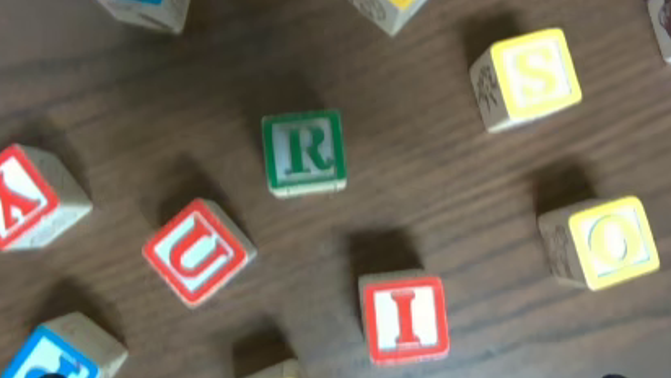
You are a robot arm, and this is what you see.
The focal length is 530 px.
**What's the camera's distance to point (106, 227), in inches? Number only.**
9.0

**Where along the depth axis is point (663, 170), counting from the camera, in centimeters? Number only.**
23.5

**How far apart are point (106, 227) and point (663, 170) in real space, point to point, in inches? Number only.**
9.7

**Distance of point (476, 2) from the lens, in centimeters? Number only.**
23.9

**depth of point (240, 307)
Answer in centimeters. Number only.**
22.7

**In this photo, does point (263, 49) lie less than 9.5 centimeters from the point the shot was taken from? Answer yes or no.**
No

